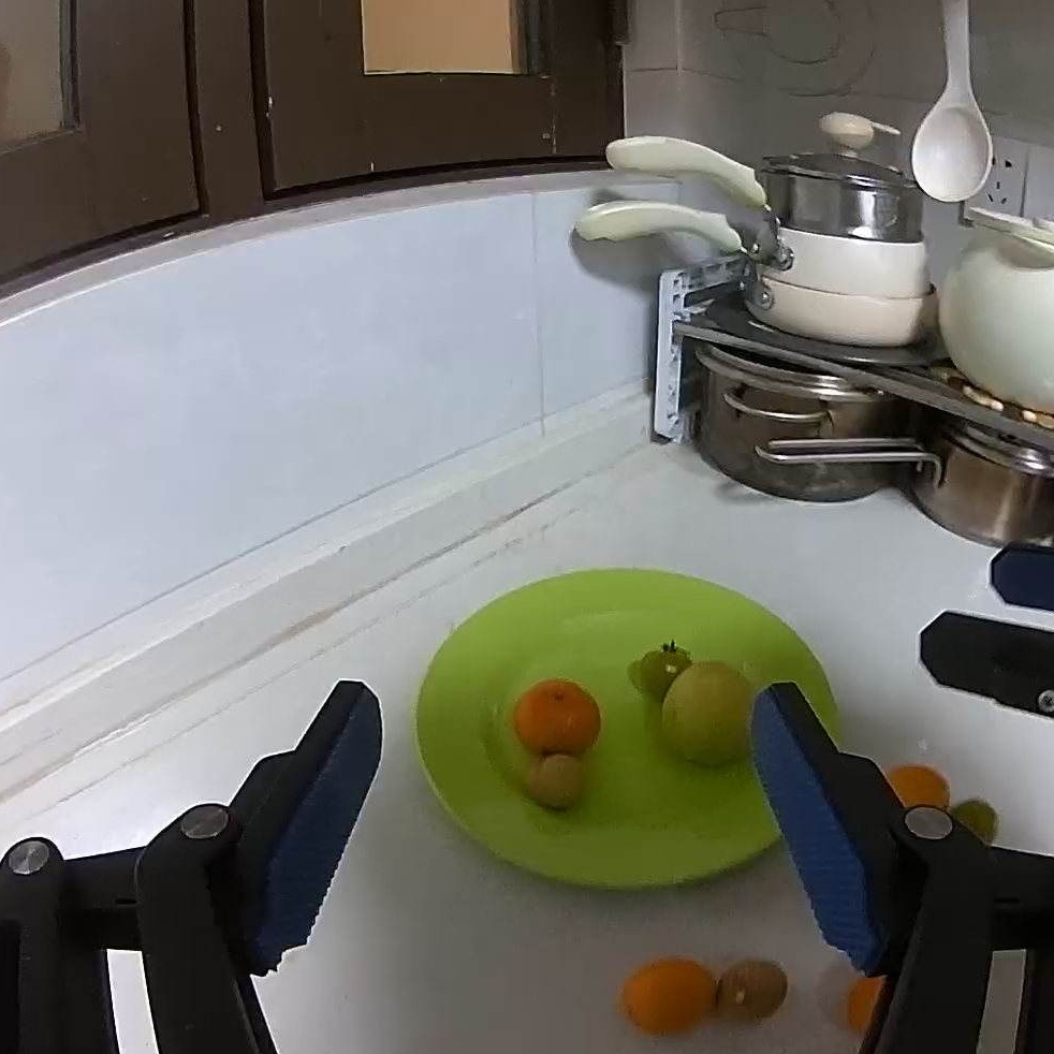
**Question:** What is the distance between the camera and the round orange fruit at (558,715)?
**Answer:** Its depth is about 0.308 m.

**Question:** I want to know how far the round lime-green plate is from the camera.
**Answer:** Somewhere near 0.284 m.

**Question:** In this image, is the round orange fruit at (558,715) narrower than 0.09 m?
**Answer:** yes

**Question:** Report the point-to-point distance between the round lime-green plate at (654,822) and the round orange fruit at (558,715).
**Answer:** They're about 0.070 m apart.

